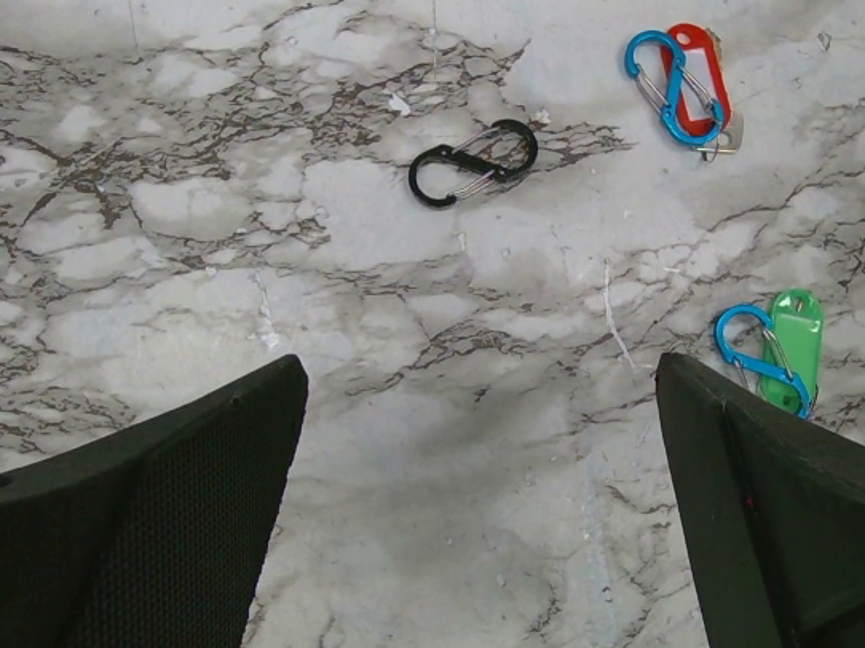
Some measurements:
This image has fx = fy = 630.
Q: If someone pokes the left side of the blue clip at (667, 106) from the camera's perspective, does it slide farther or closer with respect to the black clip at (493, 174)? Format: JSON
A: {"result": "farther"}
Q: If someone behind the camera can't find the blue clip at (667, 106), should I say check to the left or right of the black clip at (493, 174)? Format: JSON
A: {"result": "right"}
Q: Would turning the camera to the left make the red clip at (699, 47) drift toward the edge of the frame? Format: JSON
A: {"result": "yes"}
